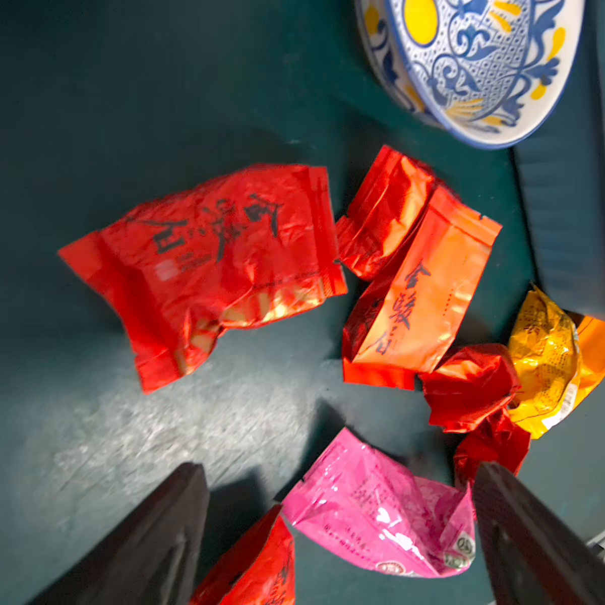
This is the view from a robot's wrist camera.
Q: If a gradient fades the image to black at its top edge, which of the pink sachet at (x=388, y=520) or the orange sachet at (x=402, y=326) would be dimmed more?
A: The orange sachet.
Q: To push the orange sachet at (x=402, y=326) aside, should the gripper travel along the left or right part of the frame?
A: Right.
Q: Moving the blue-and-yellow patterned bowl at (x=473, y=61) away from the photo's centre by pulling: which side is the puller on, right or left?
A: Right.
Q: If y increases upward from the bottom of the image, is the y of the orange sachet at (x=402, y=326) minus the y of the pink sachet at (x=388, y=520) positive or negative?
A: Positive.
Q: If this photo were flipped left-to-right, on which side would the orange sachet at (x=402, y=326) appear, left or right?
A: Left.
